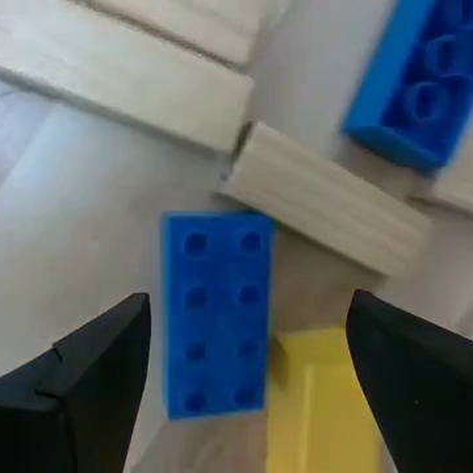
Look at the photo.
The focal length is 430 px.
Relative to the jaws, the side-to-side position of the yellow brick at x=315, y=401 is 23mm right.
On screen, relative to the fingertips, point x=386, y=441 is lower.
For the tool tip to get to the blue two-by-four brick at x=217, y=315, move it 7mm left, 10mm down and 17mm forward.
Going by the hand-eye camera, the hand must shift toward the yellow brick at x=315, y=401 down.
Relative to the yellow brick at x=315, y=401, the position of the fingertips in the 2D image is higher.
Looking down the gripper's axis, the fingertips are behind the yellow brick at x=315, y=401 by 9mm.
